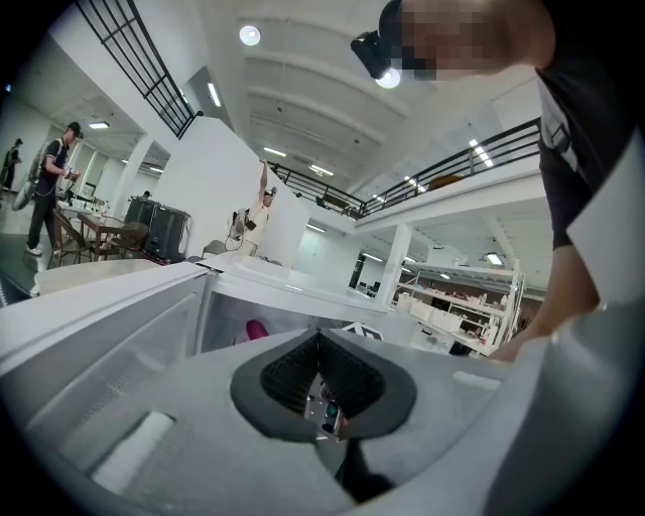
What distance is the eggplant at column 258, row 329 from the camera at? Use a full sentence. In this image, the depth of the eggplant at column 258, row 329 is roughly 33.1cm.
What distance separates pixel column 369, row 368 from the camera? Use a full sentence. The z-distance from the camera to pixel column 369, row 368 is 6.1cm.
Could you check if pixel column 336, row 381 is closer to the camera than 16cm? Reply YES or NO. YES
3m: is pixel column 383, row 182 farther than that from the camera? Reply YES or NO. YES
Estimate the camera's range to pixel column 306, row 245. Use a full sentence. Pixel column 306, row 245 has a depth from the camera of 538.0cm.
